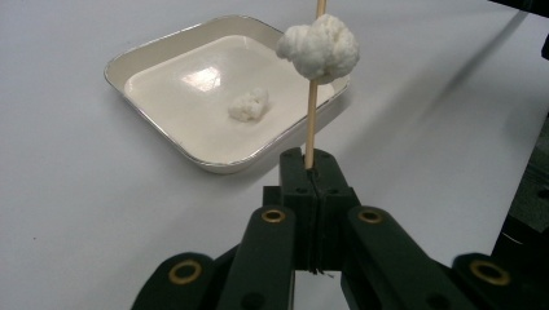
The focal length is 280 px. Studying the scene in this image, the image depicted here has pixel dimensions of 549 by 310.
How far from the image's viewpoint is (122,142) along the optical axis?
0.624 feet

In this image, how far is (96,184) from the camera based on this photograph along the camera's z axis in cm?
16.9

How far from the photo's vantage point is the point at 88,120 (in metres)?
0.201

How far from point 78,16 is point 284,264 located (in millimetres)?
360

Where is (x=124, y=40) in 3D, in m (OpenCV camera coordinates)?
(-0.145, -0.112, 0.271)

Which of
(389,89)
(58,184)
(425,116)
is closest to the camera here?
(58,184)

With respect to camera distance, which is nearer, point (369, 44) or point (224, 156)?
point (224, 156)

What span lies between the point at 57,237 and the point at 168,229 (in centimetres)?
5.7

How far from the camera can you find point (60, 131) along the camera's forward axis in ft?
0.634

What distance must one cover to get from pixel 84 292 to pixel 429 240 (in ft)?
0.590

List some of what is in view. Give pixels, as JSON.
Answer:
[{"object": "thin wooden skewer", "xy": [311, 127]}]

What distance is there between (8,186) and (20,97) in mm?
87

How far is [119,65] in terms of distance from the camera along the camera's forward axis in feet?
0.725

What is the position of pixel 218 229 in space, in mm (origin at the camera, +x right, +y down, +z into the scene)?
(-31, 41, 156)

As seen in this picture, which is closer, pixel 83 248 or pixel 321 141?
pixel 83 248

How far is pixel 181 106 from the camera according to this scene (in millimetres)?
214

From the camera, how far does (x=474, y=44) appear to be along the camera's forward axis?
1.016 ft

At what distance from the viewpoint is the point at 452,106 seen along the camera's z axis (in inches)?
9.34
